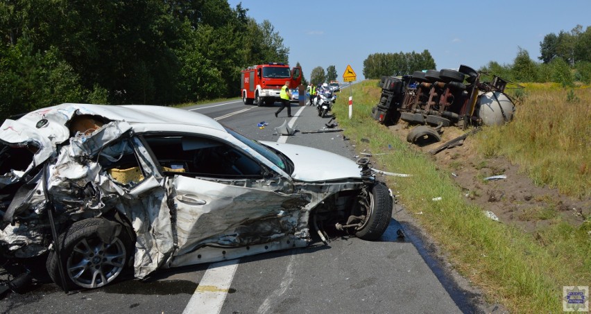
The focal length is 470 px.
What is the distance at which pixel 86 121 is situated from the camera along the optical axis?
453 cm

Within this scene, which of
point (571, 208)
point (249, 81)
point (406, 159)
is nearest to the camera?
point (571, 208)

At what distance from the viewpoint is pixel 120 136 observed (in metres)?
4.25

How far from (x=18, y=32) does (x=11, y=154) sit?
19.1 m

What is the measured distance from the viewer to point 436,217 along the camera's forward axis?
6.08 meters

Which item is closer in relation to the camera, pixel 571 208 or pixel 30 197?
pixel 30 197

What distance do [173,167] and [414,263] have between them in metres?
2.74

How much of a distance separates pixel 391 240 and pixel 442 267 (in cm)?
85

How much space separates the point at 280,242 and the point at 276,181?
70cm

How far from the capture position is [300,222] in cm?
488

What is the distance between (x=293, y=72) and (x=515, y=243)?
83.4ft

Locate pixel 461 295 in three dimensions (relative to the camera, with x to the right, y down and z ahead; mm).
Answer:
(1470, 1227, 4133)

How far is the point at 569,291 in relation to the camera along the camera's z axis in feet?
14.0

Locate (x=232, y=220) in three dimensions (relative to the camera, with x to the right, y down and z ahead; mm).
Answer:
(-607, 617, 4516)

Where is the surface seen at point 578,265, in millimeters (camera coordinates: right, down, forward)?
(3035, 1159, 5004)

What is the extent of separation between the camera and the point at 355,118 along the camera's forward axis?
17672 mm

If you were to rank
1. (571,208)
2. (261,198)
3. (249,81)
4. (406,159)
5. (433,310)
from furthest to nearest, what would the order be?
(249,81)
(406,159)
(571,208)
(261,198)
(433,310)

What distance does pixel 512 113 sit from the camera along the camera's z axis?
13.0 meters

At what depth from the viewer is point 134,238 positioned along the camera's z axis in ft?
14.2

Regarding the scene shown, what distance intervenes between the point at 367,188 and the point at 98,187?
2.78 meters

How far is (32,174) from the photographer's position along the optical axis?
4207 millimetres

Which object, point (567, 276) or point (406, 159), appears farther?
point (406, 159)

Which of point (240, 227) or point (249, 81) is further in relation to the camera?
point (249, 81)
